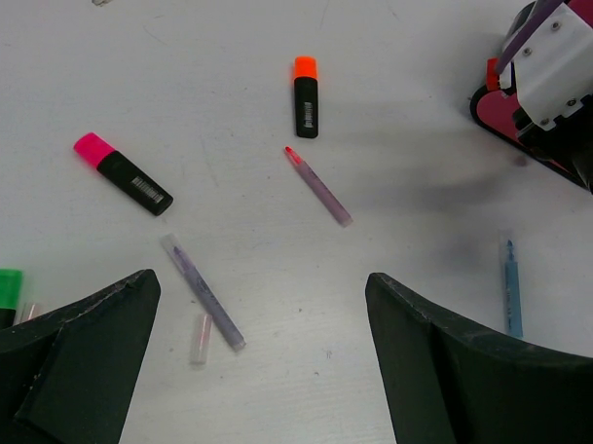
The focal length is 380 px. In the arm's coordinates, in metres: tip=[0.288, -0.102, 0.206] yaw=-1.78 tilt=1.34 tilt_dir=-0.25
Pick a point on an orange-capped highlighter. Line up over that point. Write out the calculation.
Orange-capped highlighter: at (306, 77)
Spot straight below the gripper: (227, 355)
Gap right in the image ≈ 0.068 m
Gap up in the image ≈ 0.300 m
Image right, in the arm's axes = (cos(yaw), sin(yaw)) = (cos(-1.78), sin(-1.78)) = (-0.208, -0.978)
Image up, in the arm's axes = (-sin(yaw), cos(yaw)) = (0.978, -0.208)
Move = gap right * image right + gap up * image up = 0.068 * (-0.208, -0.978) + 0.300 * (0.978, -0.208) = (0.279, -0.129) m
Goal = tip + move = (0.288, -0.102) + (0.279, -0.129) = (0.567, -0.231) m
Length of the move = sqrt(0.279^2 + (-0.129)^2) = 0.307 m
Already lined up (within 0.02 m)? 0.307 >= 0.02, so no
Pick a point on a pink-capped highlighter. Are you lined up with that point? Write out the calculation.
Pink-capped highlighter: at (93, 150)
Spot straight below the gripper: (227, 355)
Gap right in the image ≈ -0.137 m
Gap up in the image ≈ 0.176 m
Image right, in the arm's axes = (cos(yaw), sin(yaw)) = (cos(-1.78), sin(-1.78)) = (-0.208, -0.978)
Image up, in the arm's axes = (-sin(yaw), cos(yaw)) = (0.978, -0.208)
Move = gap right * image right + gap up * image up = -0.137 * (-0.208, -0.978) + 0.176 * (0.978, -0.208) = (0.201, 0.097) m
Goal = tip + move = (0.288, -0.102) + (0.201, 0.097) = (0.489, -0.005) m
Length of the move = sqrt(0.201^2 + 0.097^2) = 0.223 m
Lined up (within 0.02 m)? 0.223 >= 0.02, so no
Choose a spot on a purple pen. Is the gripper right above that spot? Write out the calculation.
Purple pen: at (318, 189)
Spot straight below the gripper: (227, 355)
Gap right in the image ≈ 0.082 m
Gap up in the image ≈ 0.164 m
Image right, in the arm's axes = (cos(yaw), sin(yaw)) = (cos(-1.78), sin(-1.78)) = (-0.208, -0.978)
Image up, in the arm's axes = (-sin(yaw), cos(yaw)) = (0.978, -0.208)
Move = gap right * image right + gap up * image up = 0.082 * (-0.208, -0.978) + 0.164 * (0.978, -0.208) = (0.143, -0.114) m
Goal = tip + move = (0.288, -0.102) + (0.143, -0.114) = (0.431, -0.216) m
Length of the move = sqrt(0.143^2 + (-0.114)^2) = 0.183 m
Lined up (within 0.02 m)? 0.183 >= 0.02, so no
